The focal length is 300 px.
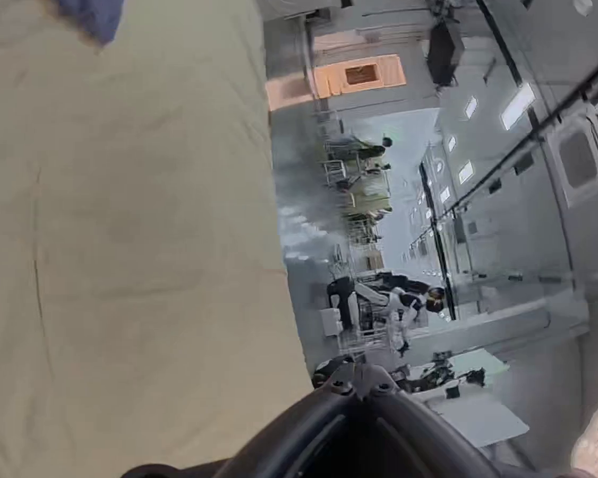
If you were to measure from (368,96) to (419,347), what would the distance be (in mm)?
5804

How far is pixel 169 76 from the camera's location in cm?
43.8

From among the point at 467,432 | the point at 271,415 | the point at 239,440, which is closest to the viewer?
the point at 239,440

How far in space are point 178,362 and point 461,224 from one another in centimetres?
795.4

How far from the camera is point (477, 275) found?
6.74 meters

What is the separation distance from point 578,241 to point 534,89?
3.35 m

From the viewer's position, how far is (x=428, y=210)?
714.8 centimetres

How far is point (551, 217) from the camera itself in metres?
4.87

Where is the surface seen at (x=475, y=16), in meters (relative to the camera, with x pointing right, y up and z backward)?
(3.929, 5.499, -5.063)

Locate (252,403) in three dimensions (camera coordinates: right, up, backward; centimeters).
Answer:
(-10.0, -30.8, -52.0)

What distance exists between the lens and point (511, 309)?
4970mm

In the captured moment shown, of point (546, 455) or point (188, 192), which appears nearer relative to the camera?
point (188, 192)

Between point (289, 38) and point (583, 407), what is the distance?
9876mm

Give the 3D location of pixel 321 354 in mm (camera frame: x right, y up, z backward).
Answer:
(195, -1192, -2987)

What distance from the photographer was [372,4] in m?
5.86

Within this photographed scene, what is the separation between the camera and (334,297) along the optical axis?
12.735ft

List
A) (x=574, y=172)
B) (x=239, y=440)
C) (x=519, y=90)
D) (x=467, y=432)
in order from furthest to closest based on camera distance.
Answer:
(x=519, y=90)
(x=574, y=172)
(x=467, y=432)
(x=239, y=440)

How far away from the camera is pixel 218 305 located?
510 millimetres

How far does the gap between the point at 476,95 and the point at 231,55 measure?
779.6 cm

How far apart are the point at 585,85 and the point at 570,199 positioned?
144.7 cm

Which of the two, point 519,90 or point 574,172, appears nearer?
point 574,172

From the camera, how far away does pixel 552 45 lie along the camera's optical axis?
314.9 centimetres

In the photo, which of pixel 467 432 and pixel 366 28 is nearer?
pixel 467 432
